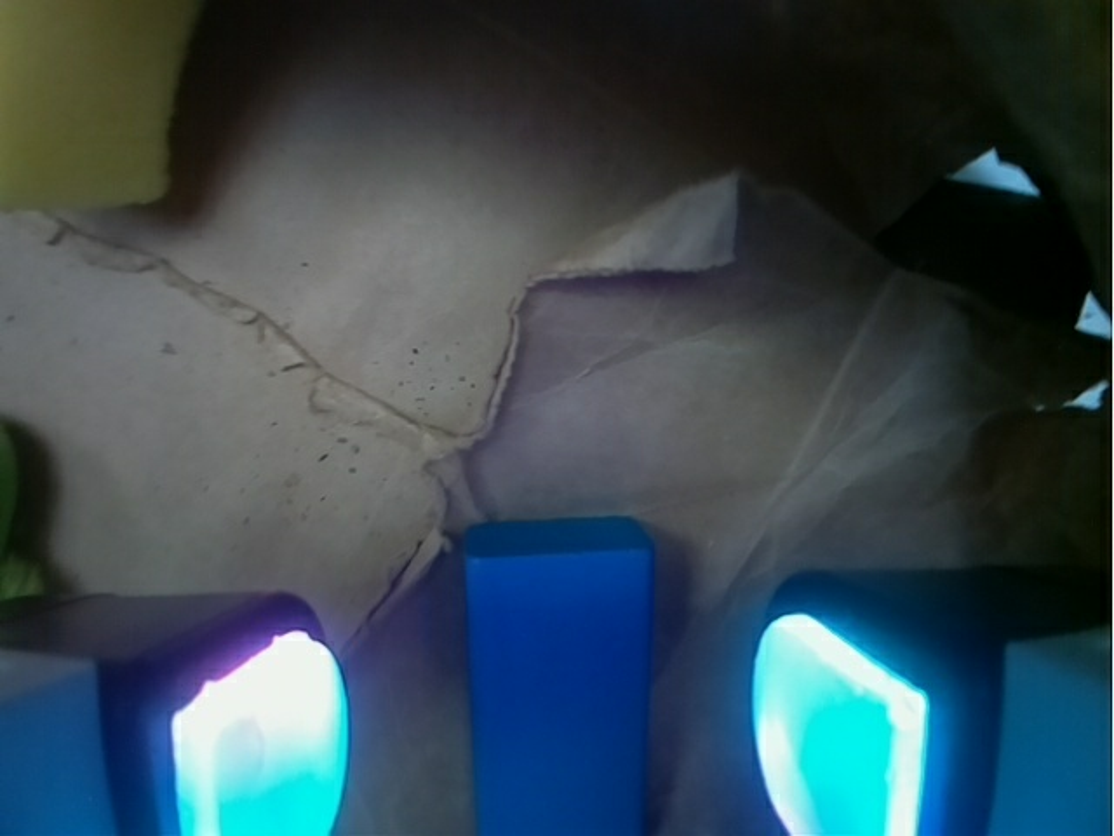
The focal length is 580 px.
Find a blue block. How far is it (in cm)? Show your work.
Location: (559, 587)
Endpoints: (470, 676), (650, 676)
Size in pixels = 650 - 470 = 180 px
Physical size ≈ 3.0 cm
Depth = focal length × physical size / size in pixels = 580 × 3.0 / 180 = 9.7 cm
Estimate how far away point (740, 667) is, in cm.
11.1
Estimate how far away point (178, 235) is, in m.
0.097
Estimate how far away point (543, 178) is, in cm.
9.9
